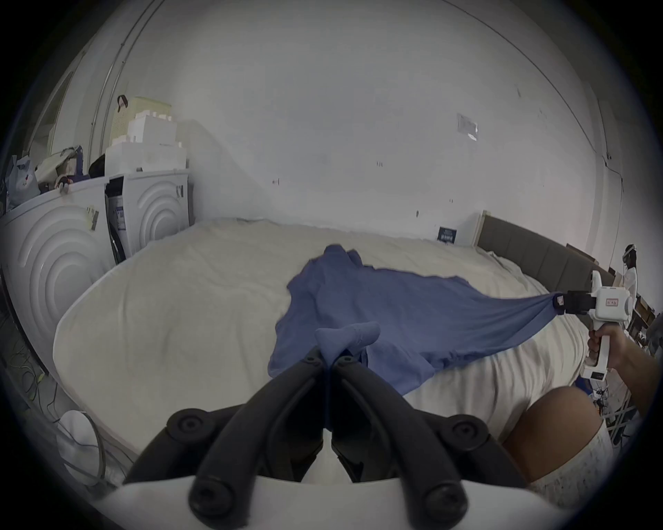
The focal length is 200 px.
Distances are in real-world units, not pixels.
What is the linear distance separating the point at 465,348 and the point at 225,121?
162.1cm

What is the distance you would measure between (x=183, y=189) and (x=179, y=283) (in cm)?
88.9

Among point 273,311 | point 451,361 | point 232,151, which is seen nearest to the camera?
point 451,361

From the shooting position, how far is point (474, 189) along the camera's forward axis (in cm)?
120.4

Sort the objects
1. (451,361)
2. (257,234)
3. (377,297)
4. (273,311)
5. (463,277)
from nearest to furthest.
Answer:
(451,361), (273,311), (377,297), (463,277), (257,234)

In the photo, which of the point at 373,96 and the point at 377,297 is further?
the point at 373,96

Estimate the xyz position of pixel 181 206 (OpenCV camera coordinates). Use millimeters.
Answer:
(-929, -365, 945)

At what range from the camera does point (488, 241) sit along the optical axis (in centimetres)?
114.3

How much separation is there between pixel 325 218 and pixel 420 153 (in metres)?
0.80

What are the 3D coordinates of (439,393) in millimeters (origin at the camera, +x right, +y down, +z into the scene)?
(180, 216, 251)

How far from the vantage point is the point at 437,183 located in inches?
46.72

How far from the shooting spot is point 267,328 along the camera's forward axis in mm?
355

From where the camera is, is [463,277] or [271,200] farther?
[271,200]

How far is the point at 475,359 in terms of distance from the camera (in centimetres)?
31.5

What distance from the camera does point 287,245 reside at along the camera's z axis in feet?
2.53

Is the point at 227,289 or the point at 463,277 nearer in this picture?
the point at 227,289

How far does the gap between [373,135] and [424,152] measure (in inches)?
14.86

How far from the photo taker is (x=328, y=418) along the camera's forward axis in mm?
86

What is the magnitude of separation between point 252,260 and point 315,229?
0.54 metres

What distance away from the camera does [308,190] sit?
1.17 meters

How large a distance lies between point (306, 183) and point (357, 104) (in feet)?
2.05

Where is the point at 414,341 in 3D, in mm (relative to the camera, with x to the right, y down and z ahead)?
(169, 155, 359)

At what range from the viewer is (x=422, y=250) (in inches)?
37.98
